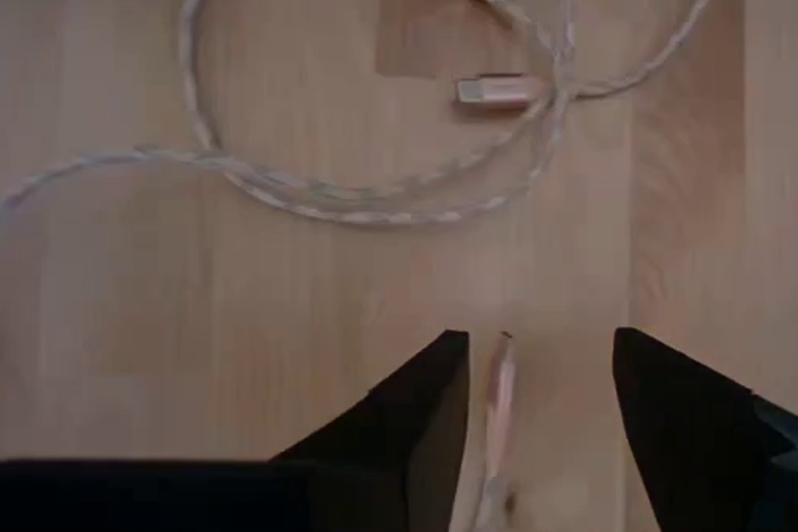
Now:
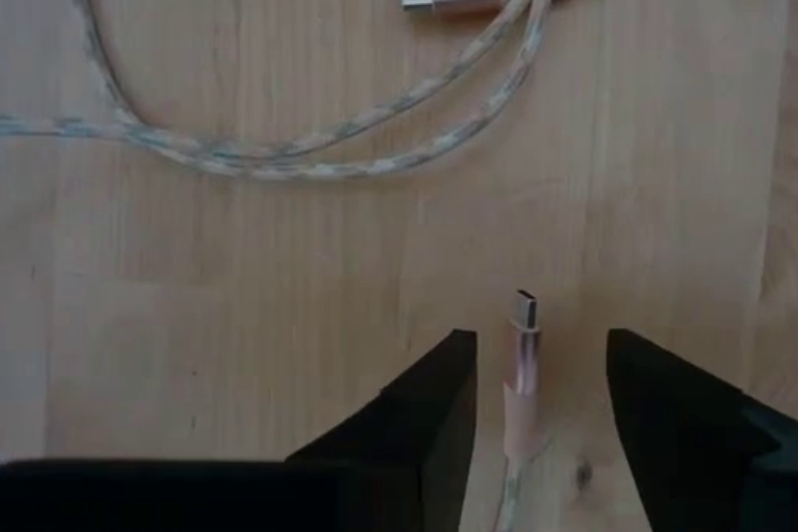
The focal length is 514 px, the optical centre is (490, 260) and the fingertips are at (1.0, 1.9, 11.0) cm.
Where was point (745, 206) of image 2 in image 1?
[612, 285]
